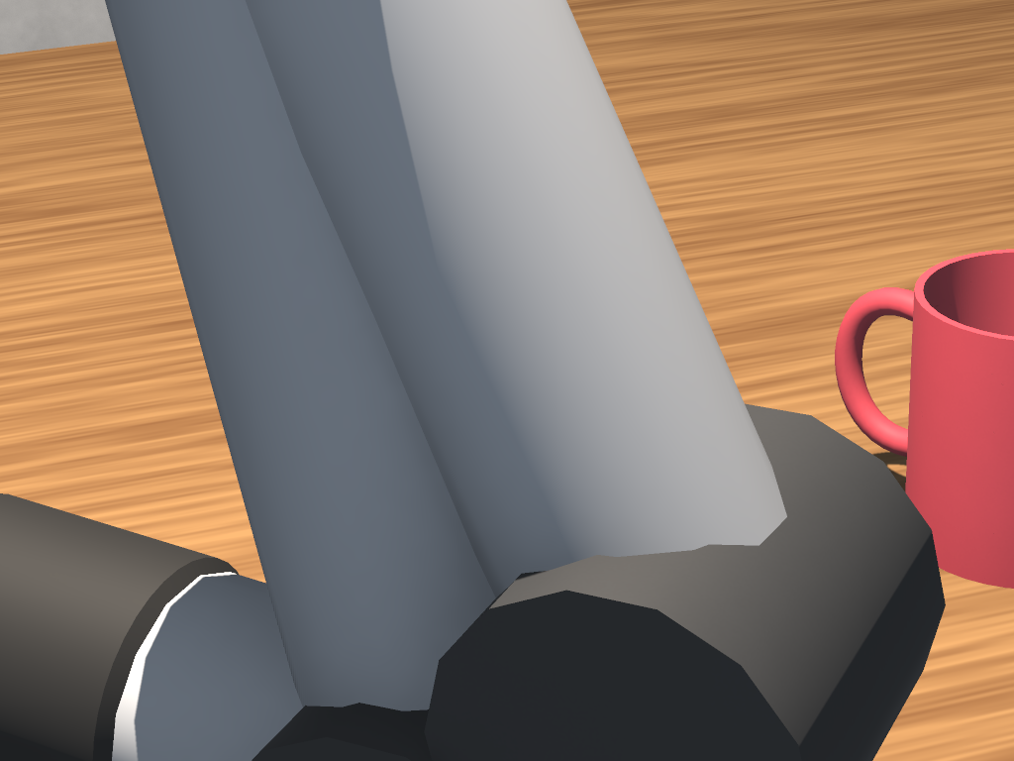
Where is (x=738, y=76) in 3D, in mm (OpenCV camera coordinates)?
(134, -176, 1307)

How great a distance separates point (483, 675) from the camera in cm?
41.0

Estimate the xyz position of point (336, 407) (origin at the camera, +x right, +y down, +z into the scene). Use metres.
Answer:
(-0.031, 0.005, 0.416)

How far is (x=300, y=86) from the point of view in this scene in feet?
1.288

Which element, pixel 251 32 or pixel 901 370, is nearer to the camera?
pixel 251 32

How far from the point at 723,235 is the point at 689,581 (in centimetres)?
69.4

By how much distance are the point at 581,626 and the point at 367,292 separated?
2.79 inches

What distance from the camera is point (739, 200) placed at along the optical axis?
3.679 feet

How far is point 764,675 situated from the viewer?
38.8cm

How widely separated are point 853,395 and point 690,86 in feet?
1.635

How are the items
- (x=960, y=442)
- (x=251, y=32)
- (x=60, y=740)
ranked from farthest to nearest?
1. (x=960, y=442)
2. (x=60, y=740)
3. (x=251, y=32)

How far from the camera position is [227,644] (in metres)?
0.473

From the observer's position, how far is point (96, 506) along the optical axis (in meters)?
0.848

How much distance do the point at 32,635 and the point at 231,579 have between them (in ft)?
0.146

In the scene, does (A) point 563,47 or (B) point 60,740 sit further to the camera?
(B) point 60,740

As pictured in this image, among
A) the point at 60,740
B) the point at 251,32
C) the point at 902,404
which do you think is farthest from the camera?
the point at 902,404

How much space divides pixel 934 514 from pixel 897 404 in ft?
0.428

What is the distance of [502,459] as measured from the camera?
1.325 ft

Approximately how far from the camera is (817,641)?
0.405m

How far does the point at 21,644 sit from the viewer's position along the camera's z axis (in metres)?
0.482

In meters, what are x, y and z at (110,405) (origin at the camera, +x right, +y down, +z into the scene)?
(-0.163, 0.010, 0.929)

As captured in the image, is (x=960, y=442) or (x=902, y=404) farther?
(x=902, y=404)

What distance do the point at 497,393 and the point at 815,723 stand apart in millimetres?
80
